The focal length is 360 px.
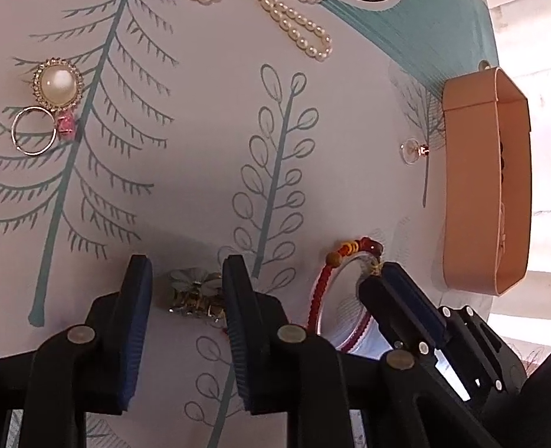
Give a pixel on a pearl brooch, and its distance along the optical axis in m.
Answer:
(58, 85), 0.095 m

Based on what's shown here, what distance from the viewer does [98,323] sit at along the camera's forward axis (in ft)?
0.27

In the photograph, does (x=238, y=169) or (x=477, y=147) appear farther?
(x=477, y=147)

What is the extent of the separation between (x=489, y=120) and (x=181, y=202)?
0.23m

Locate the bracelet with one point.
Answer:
(322, 292)

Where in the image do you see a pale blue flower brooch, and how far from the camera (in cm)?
(195, 298), 13.7 cm

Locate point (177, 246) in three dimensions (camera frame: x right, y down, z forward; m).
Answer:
(-0.037, 0.009, 0.134)

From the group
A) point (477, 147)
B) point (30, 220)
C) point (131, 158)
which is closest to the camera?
point (30, 220)

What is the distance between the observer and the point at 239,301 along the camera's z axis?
0.315 feet

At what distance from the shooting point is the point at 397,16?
22.5 centimetres

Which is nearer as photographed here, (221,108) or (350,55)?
(221,108)

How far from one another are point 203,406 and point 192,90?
0.450ft

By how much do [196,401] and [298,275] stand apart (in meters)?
0.07

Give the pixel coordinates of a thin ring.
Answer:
(33, 131)

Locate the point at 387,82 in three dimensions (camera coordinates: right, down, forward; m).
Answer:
(0.075, -0.085, 0.211)

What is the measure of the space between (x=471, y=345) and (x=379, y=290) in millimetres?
73

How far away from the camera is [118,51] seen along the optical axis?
11.3 centimetres

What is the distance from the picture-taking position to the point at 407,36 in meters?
0.23

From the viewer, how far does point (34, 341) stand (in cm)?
10.4

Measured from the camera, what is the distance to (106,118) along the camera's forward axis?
0.11m

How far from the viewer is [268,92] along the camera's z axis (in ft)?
0.51
